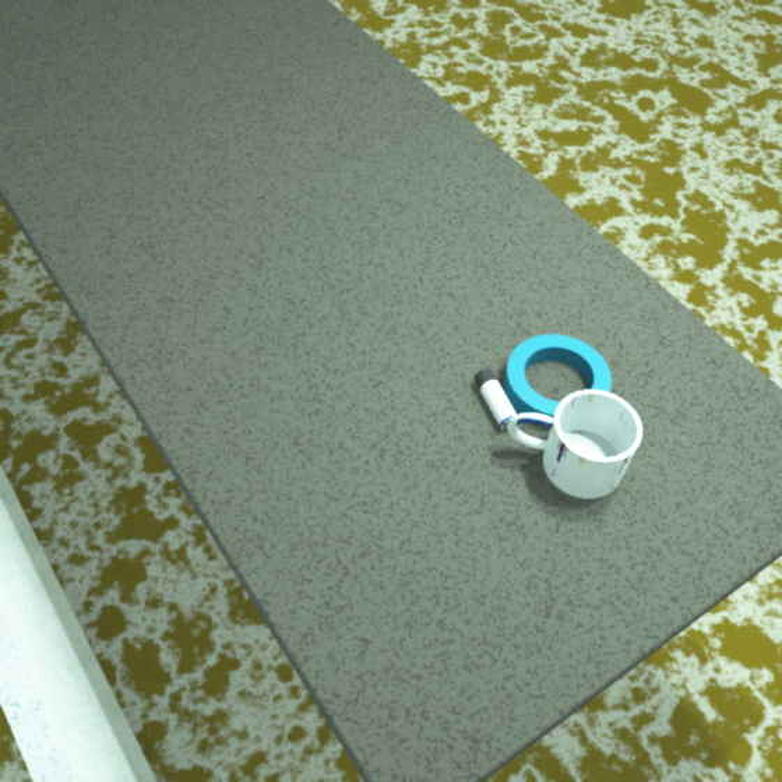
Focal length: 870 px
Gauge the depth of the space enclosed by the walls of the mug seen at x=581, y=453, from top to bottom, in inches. 2.5 inches
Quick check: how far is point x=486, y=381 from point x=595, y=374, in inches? 4.7 inches
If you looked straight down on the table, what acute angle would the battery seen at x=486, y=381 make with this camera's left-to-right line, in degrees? 69°
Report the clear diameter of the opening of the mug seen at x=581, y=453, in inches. 3.0 inches
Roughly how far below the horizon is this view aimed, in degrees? 53°
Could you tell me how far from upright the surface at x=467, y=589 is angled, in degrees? 90°
